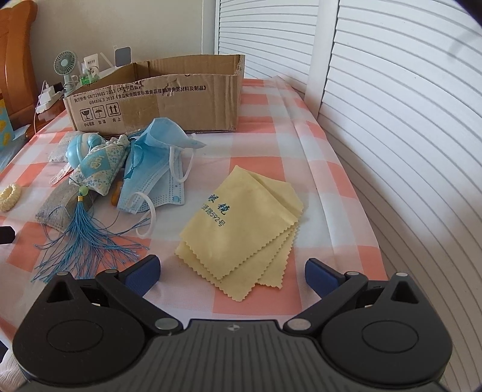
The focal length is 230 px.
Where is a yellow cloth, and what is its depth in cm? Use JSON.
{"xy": [241, 223], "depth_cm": 16.3}
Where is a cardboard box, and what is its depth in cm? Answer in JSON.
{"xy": [156, 99], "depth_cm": 24.2}
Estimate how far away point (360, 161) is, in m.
0.333
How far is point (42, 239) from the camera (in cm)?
15.6
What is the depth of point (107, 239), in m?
0.162
